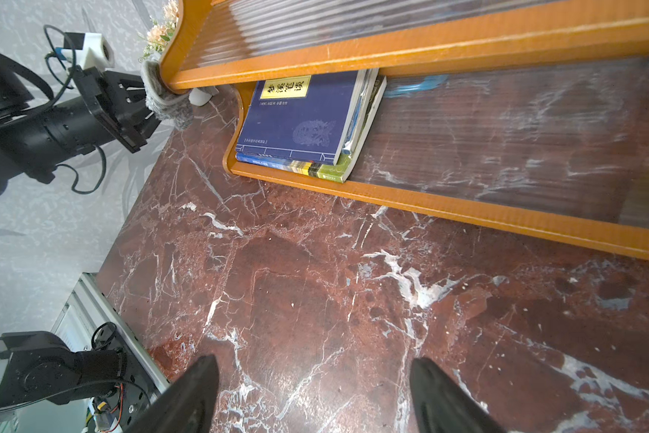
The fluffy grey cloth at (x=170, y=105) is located 369 millimetres from the end effector's fingertips.
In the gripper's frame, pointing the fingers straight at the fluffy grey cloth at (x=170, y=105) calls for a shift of 195 millimetres to the left and 70 millimetres up.
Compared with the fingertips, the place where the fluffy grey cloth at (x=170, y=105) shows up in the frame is higher.
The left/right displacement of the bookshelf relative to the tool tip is 107 millimetres to the right.
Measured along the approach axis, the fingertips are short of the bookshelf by 86 millimetres.
